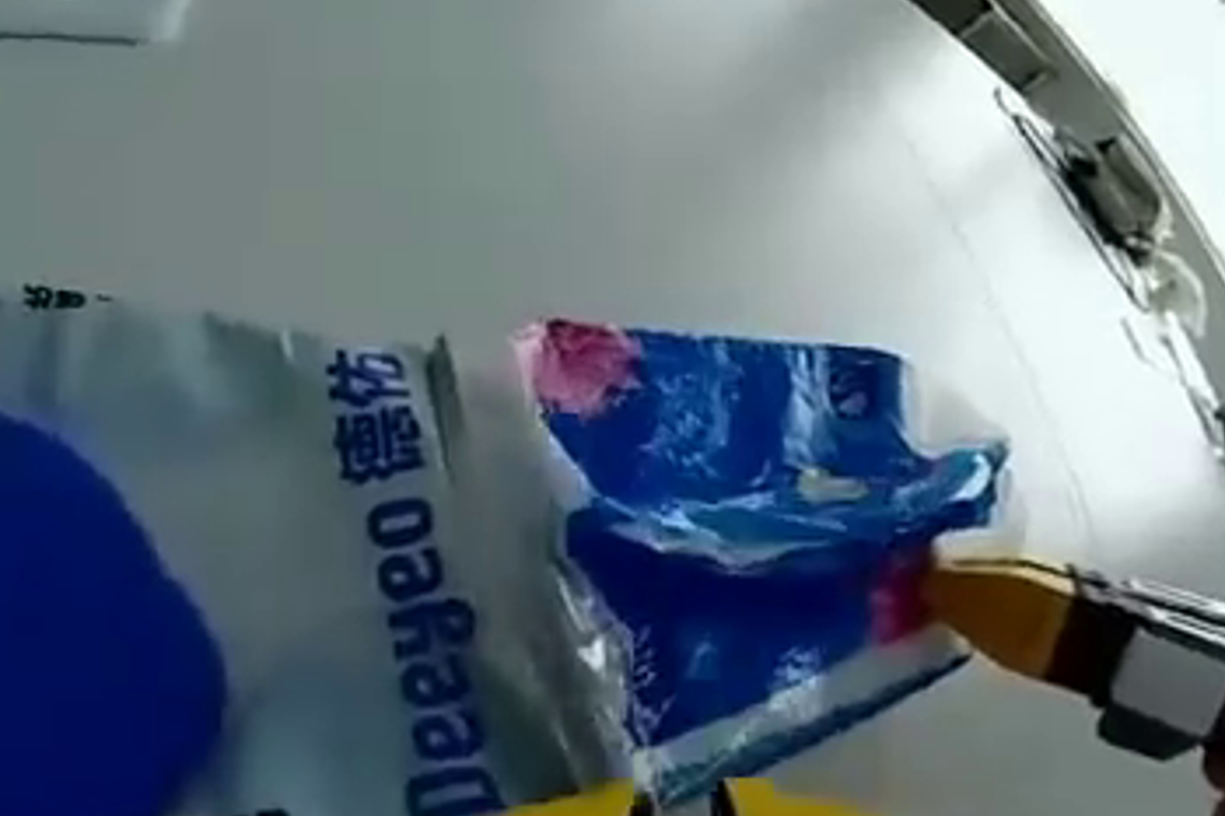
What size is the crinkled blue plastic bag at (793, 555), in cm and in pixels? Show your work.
True size ≈ 10.1 cm
Endpoints: (748, 341), (832, 735)
Apparent size = √((832 − 748)² + (735 − 341)²) = 403 px
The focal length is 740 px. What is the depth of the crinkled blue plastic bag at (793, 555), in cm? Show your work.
Depth = focal length × true size / apparent size = 740 × 10.1 / 403 = 18.5 cm
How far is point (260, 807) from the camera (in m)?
0.092
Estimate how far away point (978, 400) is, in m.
0.342
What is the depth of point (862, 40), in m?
0.552
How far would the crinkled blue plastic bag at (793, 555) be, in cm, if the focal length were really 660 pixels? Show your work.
Depth = focal length × true size / apparent size = 660 × 10.1 / 403 = 16.5 cm
